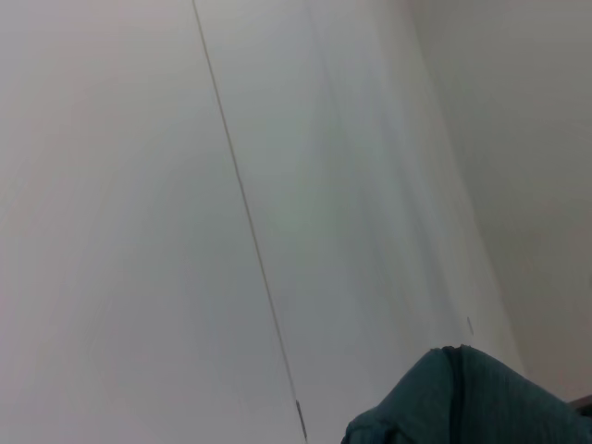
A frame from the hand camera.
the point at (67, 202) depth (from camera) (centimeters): 51.3
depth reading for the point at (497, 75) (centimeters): 162.6
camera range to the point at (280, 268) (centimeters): 75.5
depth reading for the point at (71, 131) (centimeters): 54.1
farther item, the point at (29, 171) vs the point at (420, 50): point at (420, 50)
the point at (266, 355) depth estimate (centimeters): 67.9
